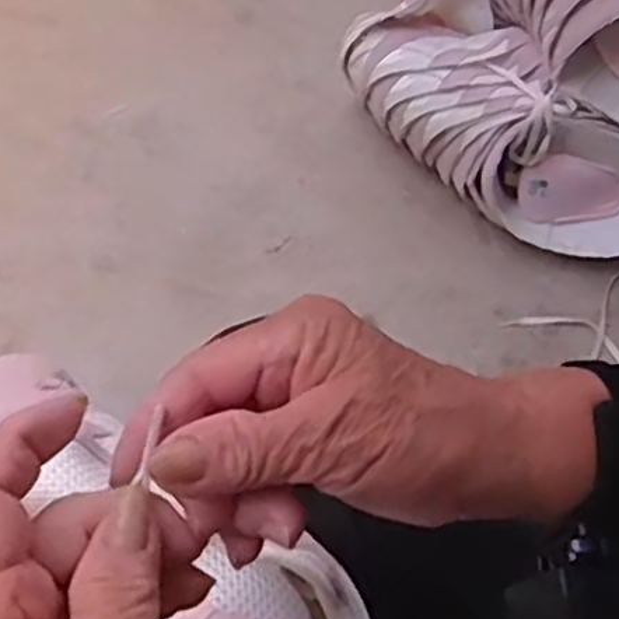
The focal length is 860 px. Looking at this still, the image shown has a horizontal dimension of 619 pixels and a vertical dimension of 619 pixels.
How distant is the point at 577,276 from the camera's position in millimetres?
947

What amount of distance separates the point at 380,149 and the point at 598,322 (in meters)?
0.35

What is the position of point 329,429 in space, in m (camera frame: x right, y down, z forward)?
(0.007, 0.034, 0.257)

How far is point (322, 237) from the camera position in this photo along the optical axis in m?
1.01

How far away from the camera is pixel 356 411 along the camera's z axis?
26.0cm

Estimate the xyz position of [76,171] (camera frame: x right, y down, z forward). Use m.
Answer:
(-0.278, -0.170, 1.066)

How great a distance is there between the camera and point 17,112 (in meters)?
1.11

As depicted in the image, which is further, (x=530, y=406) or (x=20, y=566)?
(x=530, y=406)

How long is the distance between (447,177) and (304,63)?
0.954ft

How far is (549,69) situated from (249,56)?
0.42 meters

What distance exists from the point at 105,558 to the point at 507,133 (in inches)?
29.04

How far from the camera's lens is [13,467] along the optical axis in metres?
0.25

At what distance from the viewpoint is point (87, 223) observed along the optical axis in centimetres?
103.7

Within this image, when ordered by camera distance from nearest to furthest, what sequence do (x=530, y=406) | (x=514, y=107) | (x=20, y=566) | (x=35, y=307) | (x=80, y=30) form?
(x=20, y=566), (x=530, y=406), (x=514, y=107), (x=35, y=307), (x=80, y=30)

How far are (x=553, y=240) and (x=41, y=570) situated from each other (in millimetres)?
790

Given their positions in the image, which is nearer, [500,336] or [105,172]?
[500,336]

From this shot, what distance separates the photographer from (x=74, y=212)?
1.04 meters

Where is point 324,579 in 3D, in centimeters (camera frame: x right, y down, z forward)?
(0.8, 11.8, 40.0)

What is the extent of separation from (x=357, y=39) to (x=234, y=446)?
0.81 meters

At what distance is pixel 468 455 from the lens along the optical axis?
10.37 inches

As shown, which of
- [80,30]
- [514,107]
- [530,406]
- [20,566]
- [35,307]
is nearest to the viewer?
[20,566]

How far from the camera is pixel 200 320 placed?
966mm

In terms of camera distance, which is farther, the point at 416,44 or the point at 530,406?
the point at 416,44
